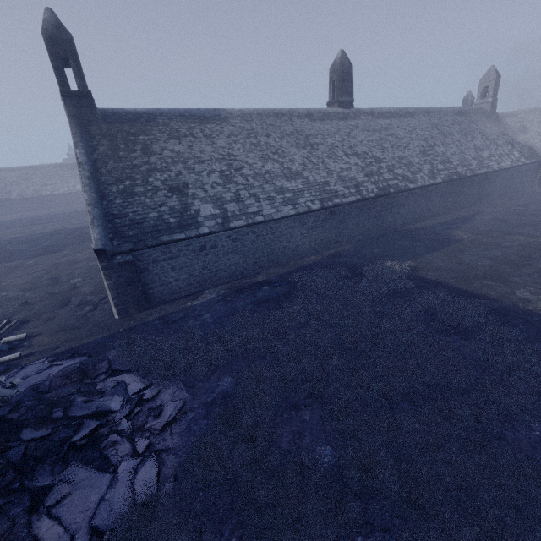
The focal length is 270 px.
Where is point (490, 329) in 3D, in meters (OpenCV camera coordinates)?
(6.84, 1.82, 8.40)

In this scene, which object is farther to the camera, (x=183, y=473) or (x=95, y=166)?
(x=95, y=166)

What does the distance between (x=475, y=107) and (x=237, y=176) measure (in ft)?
110

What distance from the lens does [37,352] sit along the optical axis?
33.2 ft

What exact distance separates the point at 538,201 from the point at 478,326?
2448cm

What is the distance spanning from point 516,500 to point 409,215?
19.3 meters

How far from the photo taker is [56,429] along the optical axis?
649 cm

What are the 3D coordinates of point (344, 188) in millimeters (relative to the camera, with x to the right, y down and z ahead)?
(4777, -5268, 17469)

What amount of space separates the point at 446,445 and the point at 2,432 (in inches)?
386

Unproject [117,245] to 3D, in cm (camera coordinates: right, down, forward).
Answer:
(-643, -105, 1134)

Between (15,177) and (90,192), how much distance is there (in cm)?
6670

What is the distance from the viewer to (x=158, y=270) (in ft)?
40.8

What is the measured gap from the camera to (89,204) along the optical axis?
11586 millimetres

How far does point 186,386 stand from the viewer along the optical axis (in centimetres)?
787

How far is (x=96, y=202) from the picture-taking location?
1183 centimetres

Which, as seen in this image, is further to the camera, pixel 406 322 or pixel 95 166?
pixel 95 166

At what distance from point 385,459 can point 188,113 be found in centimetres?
1903

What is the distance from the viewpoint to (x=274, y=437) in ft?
20.3

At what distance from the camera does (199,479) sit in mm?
5180

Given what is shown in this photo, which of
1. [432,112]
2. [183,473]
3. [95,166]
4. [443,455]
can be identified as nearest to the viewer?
[443,455]

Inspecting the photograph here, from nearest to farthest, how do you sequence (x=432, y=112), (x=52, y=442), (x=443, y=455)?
(x=443, y=455) < (x=52, y=442) < (x=432, y=112)

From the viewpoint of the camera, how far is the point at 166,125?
51.2ft
